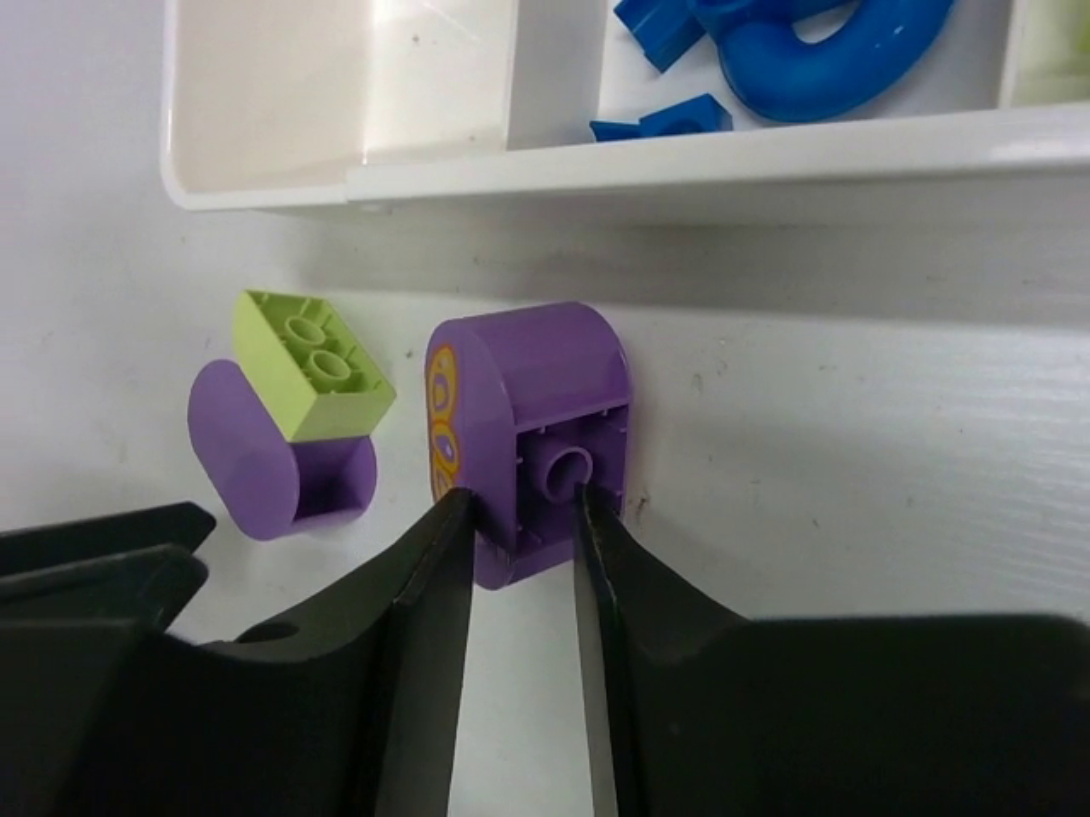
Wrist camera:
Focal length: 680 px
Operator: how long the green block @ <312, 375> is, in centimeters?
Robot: roughly 5.5 cm
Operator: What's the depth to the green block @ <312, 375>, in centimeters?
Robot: roughly 19.9 cm
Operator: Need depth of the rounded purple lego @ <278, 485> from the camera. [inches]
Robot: roughly 7.8 in
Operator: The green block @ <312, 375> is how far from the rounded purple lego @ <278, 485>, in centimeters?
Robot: roughly 3.4 cm
